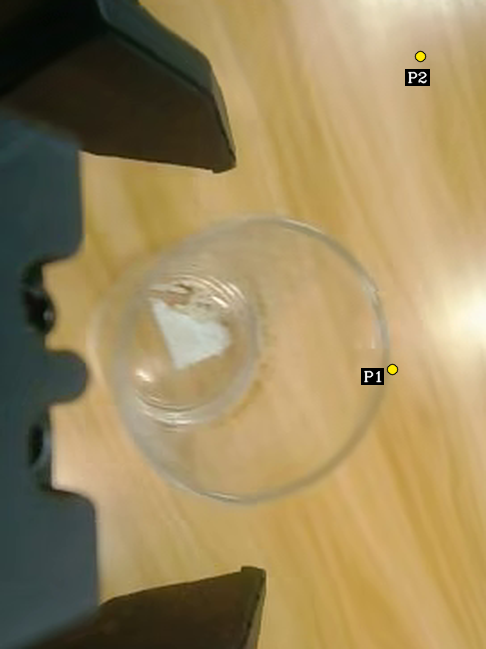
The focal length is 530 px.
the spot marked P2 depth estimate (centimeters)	24.0
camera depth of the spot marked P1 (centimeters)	24.5
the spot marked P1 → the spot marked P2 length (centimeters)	13.4
